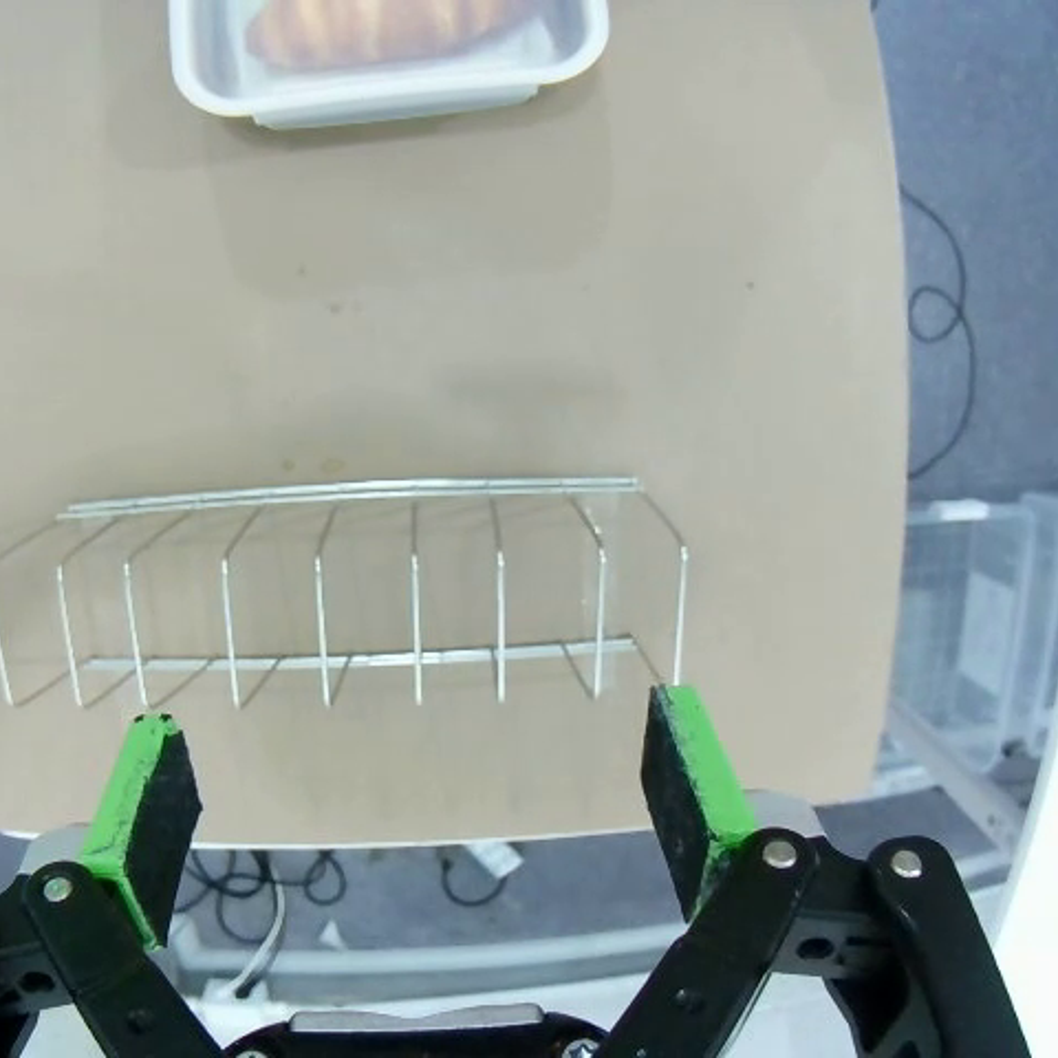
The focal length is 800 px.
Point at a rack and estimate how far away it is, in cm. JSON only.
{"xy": [503, 574], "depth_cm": 37.7}
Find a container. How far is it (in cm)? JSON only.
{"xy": [247, 56], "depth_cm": 34.6}
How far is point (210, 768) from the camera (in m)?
0.436
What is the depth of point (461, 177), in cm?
36.5
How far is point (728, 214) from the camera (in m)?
0.366
